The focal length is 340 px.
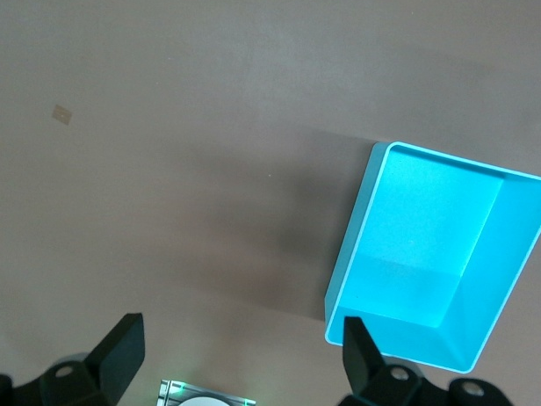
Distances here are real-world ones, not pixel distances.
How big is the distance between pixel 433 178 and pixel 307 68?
0.268 metres

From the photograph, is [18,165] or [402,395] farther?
[18,165]

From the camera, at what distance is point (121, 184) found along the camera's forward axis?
1.885 ft

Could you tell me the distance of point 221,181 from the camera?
567 mm

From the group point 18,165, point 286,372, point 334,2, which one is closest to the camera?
point 334,2

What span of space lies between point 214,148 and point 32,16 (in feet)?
1.107

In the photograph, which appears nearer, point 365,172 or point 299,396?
point 365,172

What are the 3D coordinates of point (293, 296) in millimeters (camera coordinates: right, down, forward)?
(42, 170, 619)

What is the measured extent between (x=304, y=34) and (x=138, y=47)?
0.253 metres

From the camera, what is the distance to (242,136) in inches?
21.47

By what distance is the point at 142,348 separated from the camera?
150 mm

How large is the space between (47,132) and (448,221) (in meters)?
0.682

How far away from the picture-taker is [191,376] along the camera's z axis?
26.70 inches

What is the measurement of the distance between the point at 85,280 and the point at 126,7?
473mm

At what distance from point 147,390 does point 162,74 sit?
614mm

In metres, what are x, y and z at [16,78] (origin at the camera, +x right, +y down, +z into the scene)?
(-0.406, -0.198, 0.534)

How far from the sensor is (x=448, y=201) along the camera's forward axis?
558 mm

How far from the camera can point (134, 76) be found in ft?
1.727

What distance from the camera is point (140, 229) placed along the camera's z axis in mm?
596

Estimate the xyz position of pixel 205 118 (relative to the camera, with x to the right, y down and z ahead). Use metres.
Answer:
(-0.104, -0.135, 0.539)

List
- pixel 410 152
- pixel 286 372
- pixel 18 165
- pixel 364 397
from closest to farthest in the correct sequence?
1. pixel 364 397
2. pixel 410 152
3. pixel 18 165
4. pixel 286 372

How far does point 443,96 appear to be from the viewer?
517 mm

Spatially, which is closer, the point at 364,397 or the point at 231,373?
the point at 364,397
